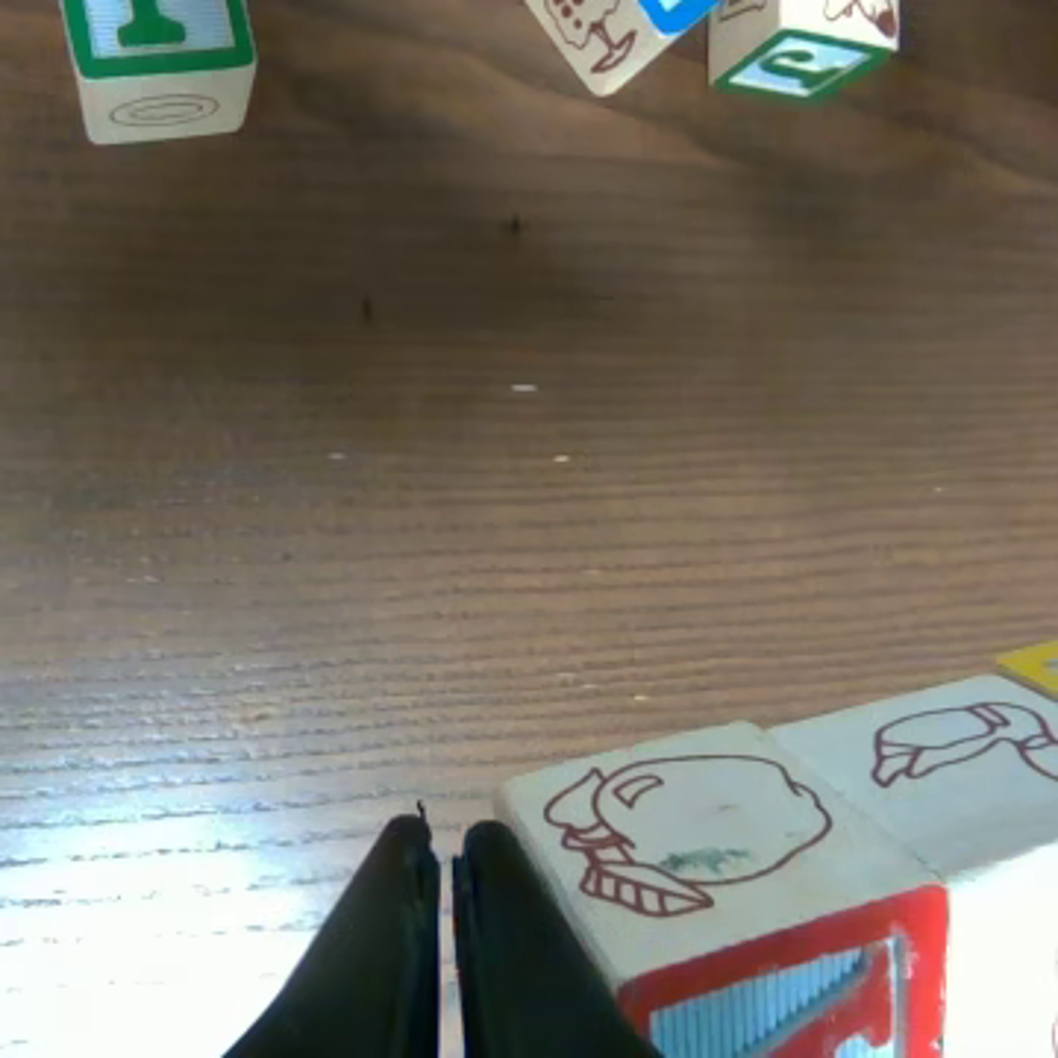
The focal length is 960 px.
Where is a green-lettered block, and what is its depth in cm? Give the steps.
Location: (160, 57)
Edges: (78, 73), (257, 61)
Apparent size = √((257 − 78)² + (73 − 61)²) = 179 px
Real size ≈ 2.9 cm
Distance = focal length × real size ÷ apparent size = 960 × 2.9 ÷ 179 = 15.6 cm
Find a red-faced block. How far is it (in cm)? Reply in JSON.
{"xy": [712, 862], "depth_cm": 8.0}
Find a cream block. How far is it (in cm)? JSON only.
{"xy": [991, 762], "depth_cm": 8.9}
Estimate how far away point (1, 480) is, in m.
0.179
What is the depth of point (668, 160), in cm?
21.8
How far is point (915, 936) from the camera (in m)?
0.076
